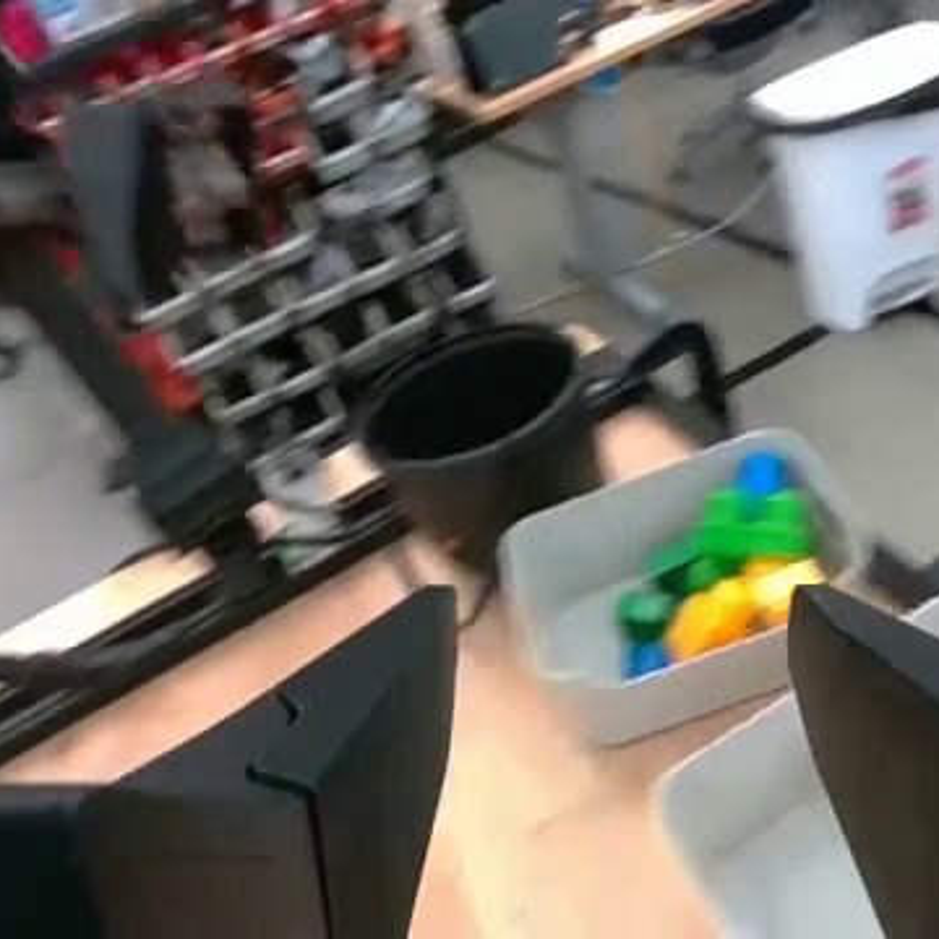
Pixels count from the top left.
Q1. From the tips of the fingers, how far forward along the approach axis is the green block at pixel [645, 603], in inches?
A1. about 14.5 in

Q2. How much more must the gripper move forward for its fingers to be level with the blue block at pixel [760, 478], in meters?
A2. about 0.389 m

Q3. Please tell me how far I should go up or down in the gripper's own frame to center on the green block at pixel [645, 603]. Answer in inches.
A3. down 8.0 in

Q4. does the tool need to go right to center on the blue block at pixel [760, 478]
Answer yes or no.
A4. yes

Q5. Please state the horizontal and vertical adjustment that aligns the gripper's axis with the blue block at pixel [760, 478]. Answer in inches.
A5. right 4.9 in / down 5.0 in

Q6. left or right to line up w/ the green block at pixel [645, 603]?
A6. right

